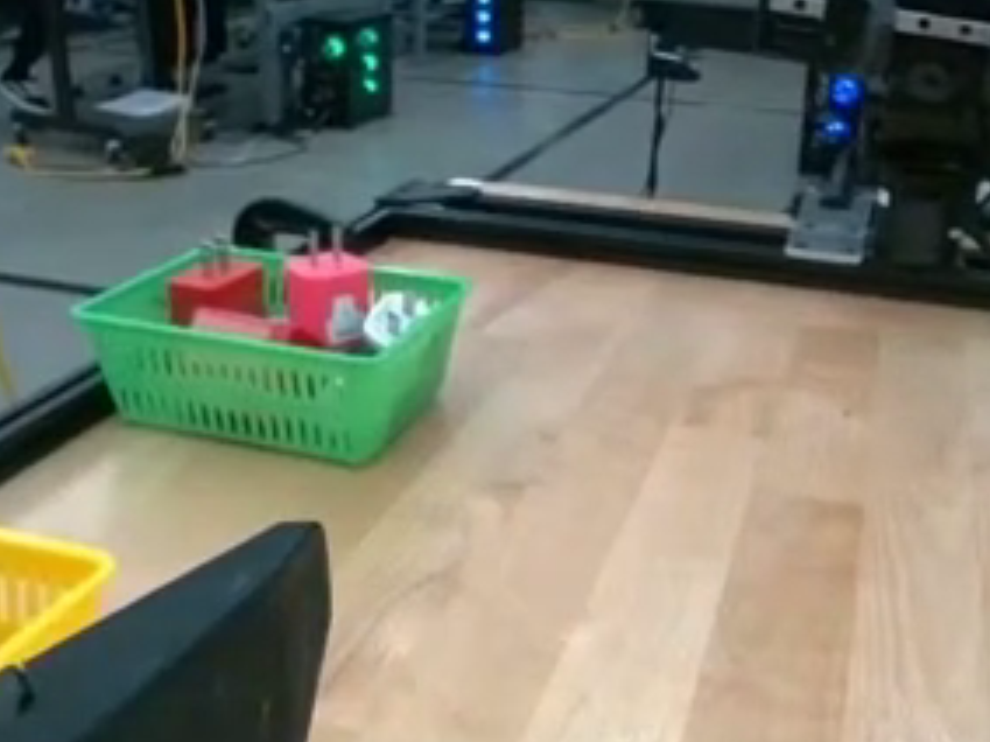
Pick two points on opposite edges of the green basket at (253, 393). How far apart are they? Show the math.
Physical size ≈ 16.2 cm
Edge pixels: (86, 330), (444, 375)
Size in the image = √((444 − 86)² + (375 − 330)²) = 361 px
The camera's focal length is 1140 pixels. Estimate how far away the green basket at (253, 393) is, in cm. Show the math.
Depth = focal length × physical size ÷ size in the image = 1140 × 16.2 ÷ 361 = 51.2 cm
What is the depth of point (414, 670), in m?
0.378
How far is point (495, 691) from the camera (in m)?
0.370
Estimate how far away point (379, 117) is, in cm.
502.4
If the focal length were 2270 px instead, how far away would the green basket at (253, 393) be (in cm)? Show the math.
Depth = focal length × physical size ÷ size in the image = 2270 × 16.2 ÷ 361 = 101.9 cm
